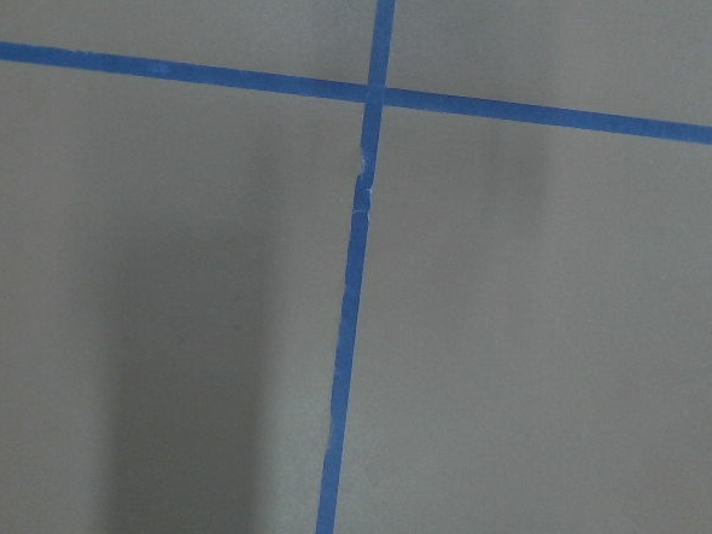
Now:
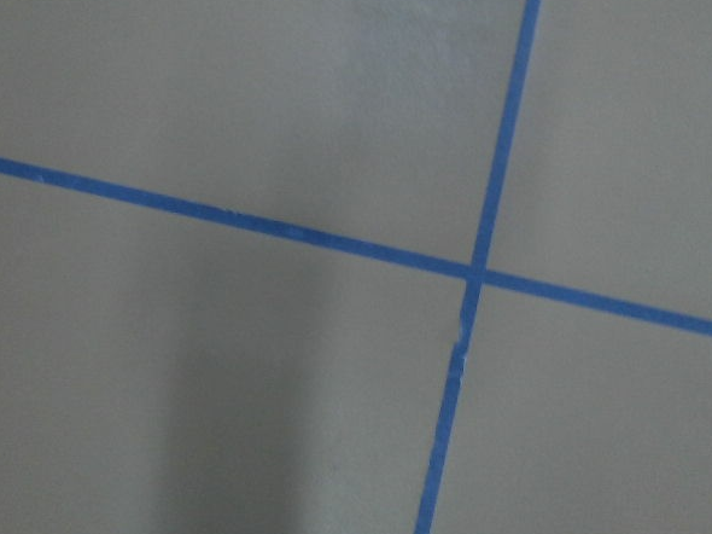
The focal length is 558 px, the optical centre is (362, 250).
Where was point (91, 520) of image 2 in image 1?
out of view
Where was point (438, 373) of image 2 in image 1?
[343, 212]
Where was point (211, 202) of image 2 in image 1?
[58, 44]
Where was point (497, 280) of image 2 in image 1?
[400, 100]
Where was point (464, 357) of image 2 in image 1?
[369, 189]
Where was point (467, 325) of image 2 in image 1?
[370, 154]
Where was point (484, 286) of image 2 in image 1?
[385, 108]
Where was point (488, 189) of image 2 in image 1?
out of view
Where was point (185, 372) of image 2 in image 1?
[56, 242]
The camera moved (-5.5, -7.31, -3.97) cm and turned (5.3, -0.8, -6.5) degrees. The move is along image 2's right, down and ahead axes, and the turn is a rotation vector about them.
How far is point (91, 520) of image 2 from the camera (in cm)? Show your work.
Same point in image 1: out of view, so can't triangulate
Estimated depth ~ 35.2 cm
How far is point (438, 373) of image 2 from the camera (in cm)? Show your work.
Same point in image 1: (343, 212)
Lens distortion: small
Without the rotation = (343, 212) rotated by (-5.3, 0.8, 6.5) degrees = (352, 262)
Disparity in y = 262 - 373 = -111 px
Pixels from centre = 262 - 250 = 12 px
Depth = (focal length * move down - pixels from centre * move ahead) / disparity = (558 * (-7.31) - 12 * (-3.97)) / (-111) = (-4078.98 - (-47.64)) / (-111) = -4031.34 / (-111) = 36.3 cm
